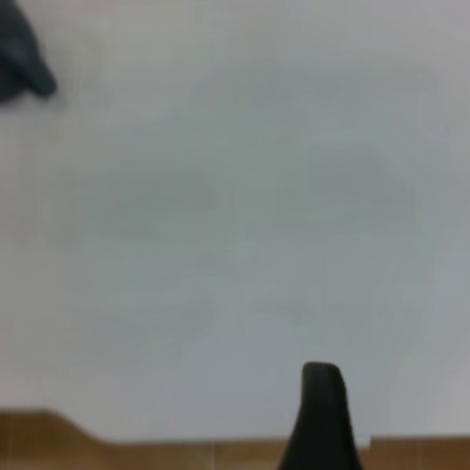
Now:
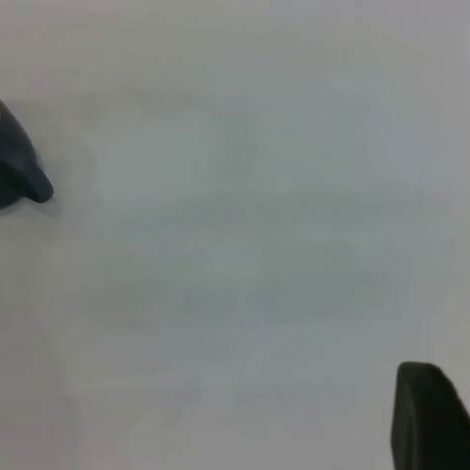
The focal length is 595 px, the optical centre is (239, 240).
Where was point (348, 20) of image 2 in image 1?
out of view
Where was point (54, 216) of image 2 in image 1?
[59, 111]
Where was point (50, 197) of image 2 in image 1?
[53, 89]
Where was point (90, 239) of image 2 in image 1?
[98, 138]
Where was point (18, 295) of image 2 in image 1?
[24, 195]
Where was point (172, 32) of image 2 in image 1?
out of view
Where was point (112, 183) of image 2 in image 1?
[120, 76]
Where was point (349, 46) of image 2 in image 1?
out of view
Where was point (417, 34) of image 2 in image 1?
out of view
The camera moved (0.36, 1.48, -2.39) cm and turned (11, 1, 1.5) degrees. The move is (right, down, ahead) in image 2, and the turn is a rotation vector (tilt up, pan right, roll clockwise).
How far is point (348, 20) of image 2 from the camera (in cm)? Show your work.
Match in image 1: out of view, so can't triangulate
Depth by eye ≈ 66.9 cm
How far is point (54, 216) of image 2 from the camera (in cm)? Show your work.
Match in image 1: (59, 111)
Lens distortion: small
Without the rotation = (59, 111) rotated by (-11, -1, -1.5) degrees = (50, 232)
Disparity in y = 232 - 216 = 16 px
Pixels from centre = 232 - 240 = -8 px
Depth = (focal length · move down - pixels from centre · move ahead) / disparity = (595 · 1.48 - (-8) · (-2.39)) / 16 = (880.6 - 19.12) / 16 = 861.48 / 16 = 53.8 cm
